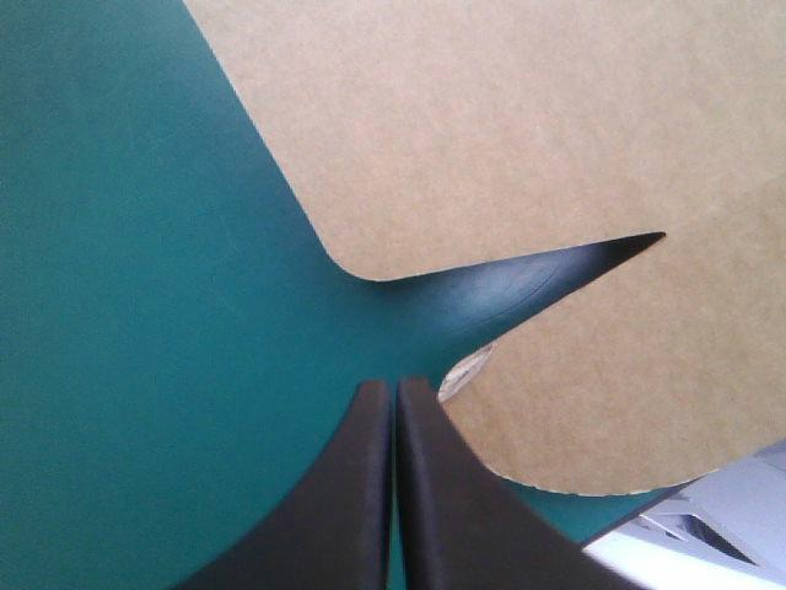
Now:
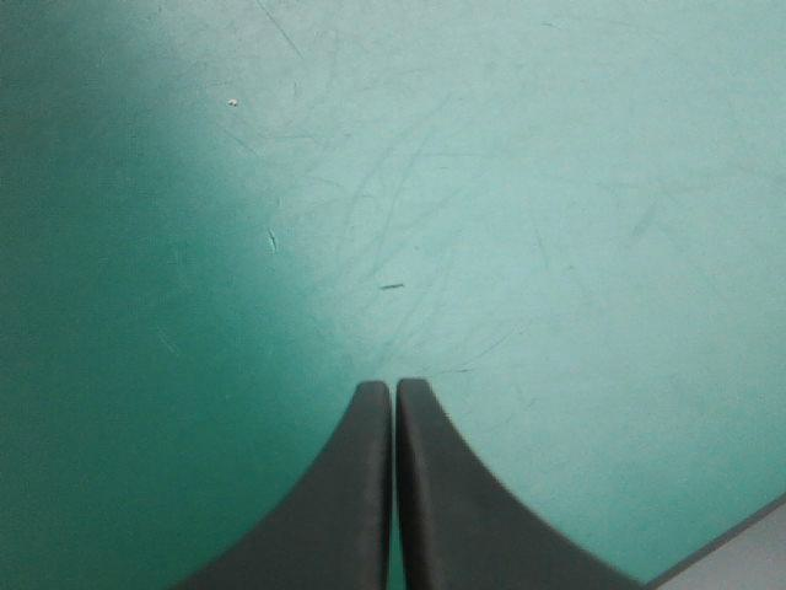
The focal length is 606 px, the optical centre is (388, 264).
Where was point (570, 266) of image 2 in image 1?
[605, 211]
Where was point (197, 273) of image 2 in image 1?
[242, 236]
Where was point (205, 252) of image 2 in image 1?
[247, 215]
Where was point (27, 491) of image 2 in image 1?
[126, 438]
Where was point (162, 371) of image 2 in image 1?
[225, 331]
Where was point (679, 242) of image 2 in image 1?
[717, 181]
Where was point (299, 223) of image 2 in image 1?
[334, 179]
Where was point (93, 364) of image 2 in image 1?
[162, 327]
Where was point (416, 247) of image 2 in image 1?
[453, 199]
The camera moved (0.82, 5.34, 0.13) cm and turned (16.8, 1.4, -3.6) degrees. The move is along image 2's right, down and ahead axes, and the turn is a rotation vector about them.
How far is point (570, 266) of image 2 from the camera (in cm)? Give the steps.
In image 1: (605, 211)
Lens distortion: small
With the camera's turn undone = (605, 211) rotated by (-16.8, -1.4, 3.6) degrees = (590, 404)
Disparity in y = 404 - 266 = 138 px
Pixels from centre = 404 - 264 = 140 px
Depth = (focal length × move down - pixels from centre × move ahead) / disparity = (606 × 5.34 - 140 × 0.13) / 138 = (3236.04 - 18.2) / 138 = 3217.84 / 138 = 23.3 cm
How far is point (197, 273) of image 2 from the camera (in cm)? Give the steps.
In image 1: (242, 236)
Lens distortion: small
With the camera's turn undone = (242, 236) rotated by (-16.8, -1.4, 3.6) degrees = (218, 407)
Disparity in y = 407 - 273 = 134 px
Pixels from centre = 407 - 264 = 143 px
Depth = (focal length × move down - pixels from centre × move ahead) / disparity = (606 × 5.34 - 143 × 0.13) / 134 = (3236.04 - 18.59) / 134 = 3217.45 / 134 = 24.0 cm
